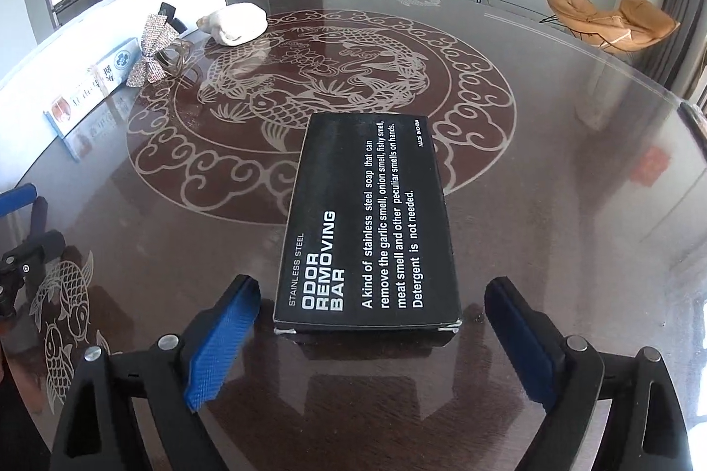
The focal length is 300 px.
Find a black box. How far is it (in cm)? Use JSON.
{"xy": [366, 260], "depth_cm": 9.5}
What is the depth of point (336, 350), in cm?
10.7
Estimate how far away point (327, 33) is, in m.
0.29
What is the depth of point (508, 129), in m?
0.20
